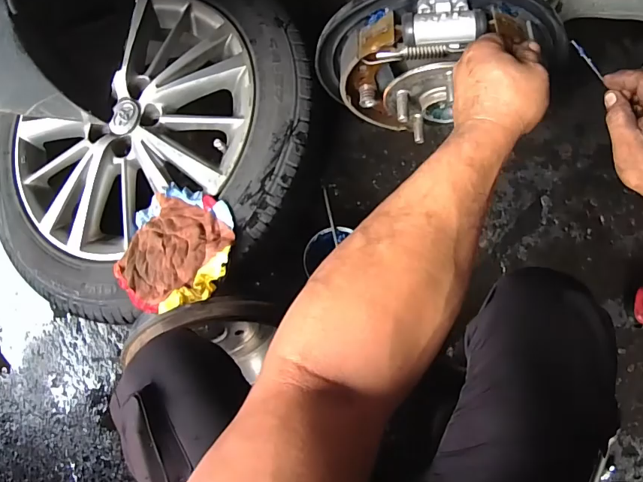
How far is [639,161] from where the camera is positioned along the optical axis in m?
0.304

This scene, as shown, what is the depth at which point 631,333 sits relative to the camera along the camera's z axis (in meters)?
0.725

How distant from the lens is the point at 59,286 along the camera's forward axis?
1.968 ft

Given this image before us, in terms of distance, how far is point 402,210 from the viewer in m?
0.306

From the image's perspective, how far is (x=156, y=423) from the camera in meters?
0.412

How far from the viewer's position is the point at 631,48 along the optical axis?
840 mm

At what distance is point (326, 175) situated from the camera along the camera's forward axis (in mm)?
795

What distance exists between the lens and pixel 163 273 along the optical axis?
57.3cm

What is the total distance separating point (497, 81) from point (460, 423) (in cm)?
36.9

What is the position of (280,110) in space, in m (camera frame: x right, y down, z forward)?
(-0.061, -0.175, 0.614)

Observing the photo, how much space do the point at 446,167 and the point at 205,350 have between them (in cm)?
32.1

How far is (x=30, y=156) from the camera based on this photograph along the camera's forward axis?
0.654m

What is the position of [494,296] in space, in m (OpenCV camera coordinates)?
(0.197, 0.066, 0.505)

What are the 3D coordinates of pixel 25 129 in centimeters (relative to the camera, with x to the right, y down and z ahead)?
(-51.7, -17.0, 65.5)
